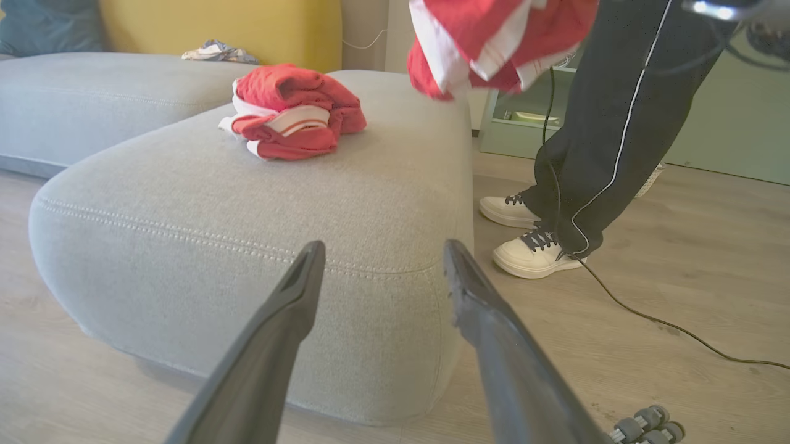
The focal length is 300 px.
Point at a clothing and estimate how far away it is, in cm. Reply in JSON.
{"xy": [297, 108], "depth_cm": 35.2}
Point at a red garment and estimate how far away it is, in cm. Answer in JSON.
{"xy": [508, 37], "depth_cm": 21.2}
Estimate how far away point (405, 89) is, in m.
0.809
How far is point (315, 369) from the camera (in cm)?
31.9
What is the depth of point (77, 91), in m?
0.736
